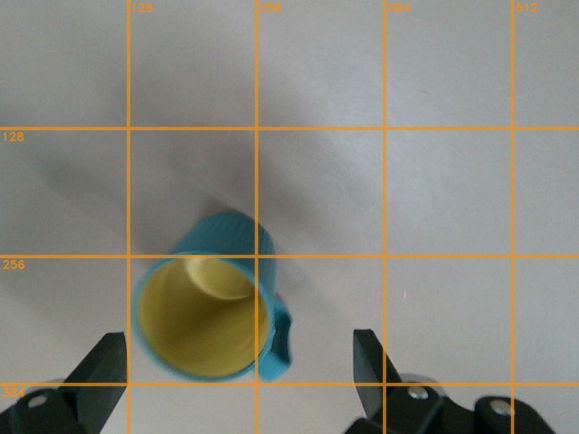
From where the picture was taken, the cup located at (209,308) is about 0.284 m away.
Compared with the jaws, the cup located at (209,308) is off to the left.
